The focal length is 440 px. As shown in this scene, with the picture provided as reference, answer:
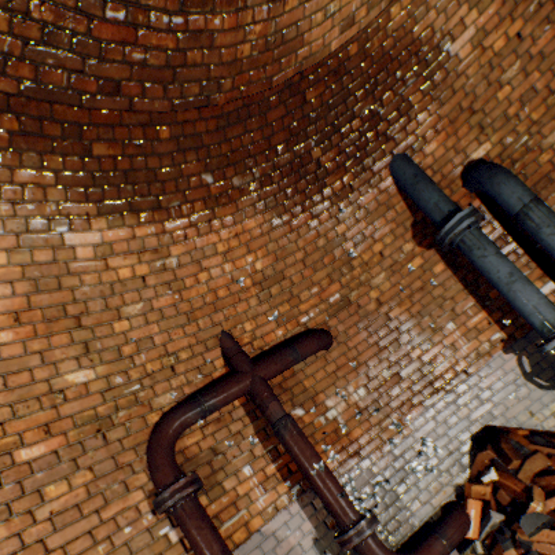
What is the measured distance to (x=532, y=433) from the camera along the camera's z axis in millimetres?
3886

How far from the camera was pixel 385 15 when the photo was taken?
3.65 metres

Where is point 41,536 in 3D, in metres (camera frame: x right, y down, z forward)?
(-1.41, 1.55, 2.45)

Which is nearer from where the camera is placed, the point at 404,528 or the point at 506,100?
the point at 404,528

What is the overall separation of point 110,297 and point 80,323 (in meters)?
0.29

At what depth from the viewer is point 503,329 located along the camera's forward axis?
14.4 feet

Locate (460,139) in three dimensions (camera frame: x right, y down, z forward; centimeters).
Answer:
(177, -129, 443)

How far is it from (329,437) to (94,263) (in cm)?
251

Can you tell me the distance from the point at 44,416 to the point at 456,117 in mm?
4281

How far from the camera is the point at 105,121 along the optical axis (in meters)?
2.83

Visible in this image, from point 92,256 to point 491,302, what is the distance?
375cm

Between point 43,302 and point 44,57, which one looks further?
point 43,302

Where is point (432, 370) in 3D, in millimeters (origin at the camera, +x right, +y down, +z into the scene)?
(1579, 963, 4364)

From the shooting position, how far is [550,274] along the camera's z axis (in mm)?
4390

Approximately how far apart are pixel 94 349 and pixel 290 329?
5.97 ft

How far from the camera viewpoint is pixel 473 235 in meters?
3.96

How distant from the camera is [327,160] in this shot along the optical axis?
414 cm

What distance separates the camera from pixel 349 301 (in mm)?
4481

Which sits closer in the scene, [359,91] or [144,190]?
[144,190]

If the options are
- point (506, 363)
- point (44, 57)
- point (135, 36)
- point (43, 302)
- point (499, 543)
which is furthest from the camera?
point (506, 363)

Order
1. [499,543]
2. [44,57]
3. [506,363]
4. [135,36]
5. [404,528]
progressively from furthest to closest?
[506,363]
[404,528]
[499,543]
[135,36]
[44,57]

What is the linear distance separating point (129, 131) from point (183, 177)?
1.76 ft

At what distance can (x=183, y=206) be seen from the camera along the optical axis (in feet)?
11.5
